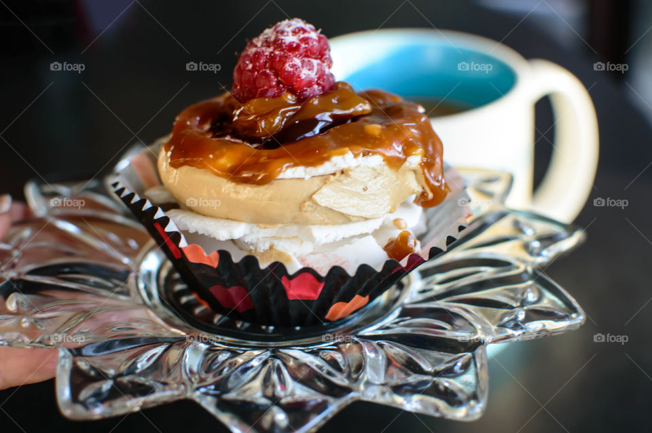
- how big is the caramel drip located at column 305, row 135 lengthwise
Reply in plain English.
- About 6.0 cm.
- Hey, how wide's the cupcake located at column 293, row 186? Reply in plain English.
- About 6.9 cm across.
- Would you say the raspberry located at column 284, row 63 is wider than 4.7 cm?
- no
